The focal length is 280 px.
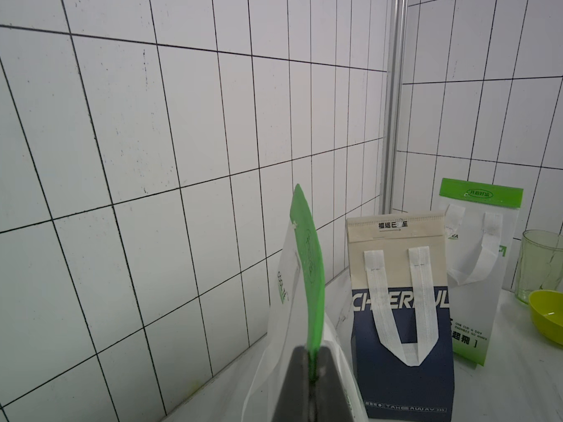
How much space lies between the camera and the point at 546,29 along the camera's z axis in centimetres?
47.6

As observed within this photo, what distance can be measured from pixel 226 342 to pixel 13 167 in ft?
1.206

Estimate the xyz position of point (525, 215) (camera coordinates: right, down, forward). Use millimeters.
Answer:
(552, 9, 580)

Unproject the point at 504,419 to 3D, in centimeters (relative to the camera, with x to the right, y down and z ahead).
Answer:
(30.2, 26.4, 35.8)

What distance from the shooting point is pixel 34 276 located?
1.015ft

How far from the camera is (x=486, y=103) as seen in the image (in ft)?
1.889

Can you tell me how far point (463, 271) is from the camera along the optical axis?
43.0cm

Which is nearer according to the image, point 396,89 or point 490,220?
point 490,220

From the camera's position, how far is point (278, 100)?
1.545 ft

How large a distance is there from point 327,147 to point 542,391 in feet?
1.690

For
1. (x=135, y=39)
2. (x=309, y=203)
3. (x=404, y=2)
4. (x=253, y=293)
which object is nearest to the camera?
(x=135, y=39)

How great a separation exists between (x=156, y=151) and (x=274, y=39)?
0.249 m

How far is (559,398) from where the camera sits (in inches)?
14.63

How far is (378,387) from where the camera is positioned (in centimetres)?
36.2

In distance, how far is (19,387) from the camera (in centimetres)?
32.1

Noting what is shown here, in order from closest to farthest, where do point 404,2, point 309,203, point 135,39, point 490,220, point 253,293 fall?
point 135,39 → point 490,220 → point 253,293 → point 309,203 → point 404,2

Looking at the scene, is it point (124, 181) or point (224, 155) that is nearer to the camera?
point (124, 181)

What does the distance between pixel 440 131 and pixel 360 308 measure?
52.5 centimetres

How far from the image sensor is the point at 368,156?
71.0cm

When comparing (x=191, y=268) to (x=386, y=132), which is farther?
(x=386, y=132)

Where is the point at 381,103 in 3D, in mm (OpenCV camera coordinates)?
(265, -265, 700)

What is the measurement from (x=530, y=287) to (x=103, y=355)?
2.400 ft

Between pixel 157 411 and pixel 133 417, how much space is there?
1.27 inches
